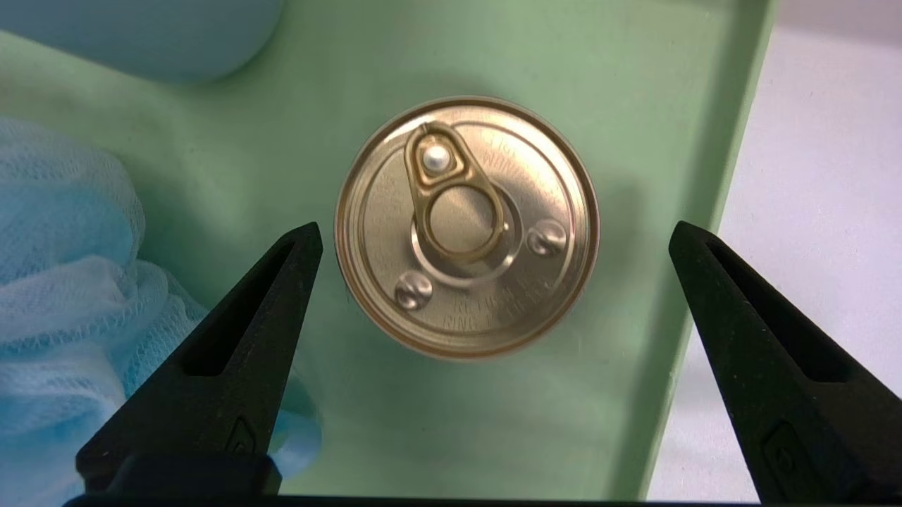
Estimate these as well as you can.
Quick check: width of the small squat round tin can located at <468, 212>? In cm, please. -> 6.7 cm
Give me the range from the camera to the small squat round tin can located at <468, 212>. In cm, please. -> 11.7 cm
